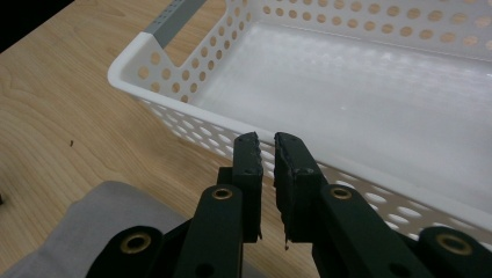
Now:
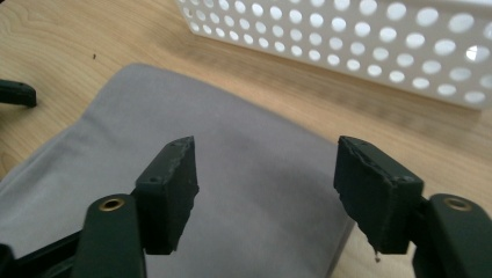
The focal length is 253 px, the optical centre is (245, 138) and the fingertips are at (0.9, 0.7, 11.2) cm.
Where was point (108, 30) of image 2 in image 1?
[89, 110]
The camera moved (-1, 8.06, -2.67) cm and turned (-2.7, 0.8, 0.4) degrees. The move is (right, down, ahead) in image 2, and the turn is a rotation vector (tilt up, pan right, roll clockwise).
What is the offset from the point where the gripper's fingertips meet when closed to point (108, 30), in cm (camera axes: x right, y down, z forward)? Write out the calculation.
In image 1: (89, 110)
Lens distortion: small
With the camera's turn undone = (89, 110) rotated by (2.7, -0.8, -0.4) degrees = (83, 99)
Shift in y = 99 - 30 = 69 px
Pixels from centre = 99 - 138 = -39 px
Depth = (focal length · move down - pixels from centre · move ahead) / shift = (253 · 8.06 - (-39) · (-2.67)) / 69 = (2039.18 - 104.13) / 69 = 1935.05 / 69 = 28.0 cm
Right of the camera ≈ -15.3 cm
Down from the camera ≈ -12.1 cm
From the fingertips = (right, down, depth) - fingertips = (-15.3, -12.1, 28.0) - (0.9, 0.7, 11.2) = (-16.2, -12.8, 16.8) cm
Between the fingers? no
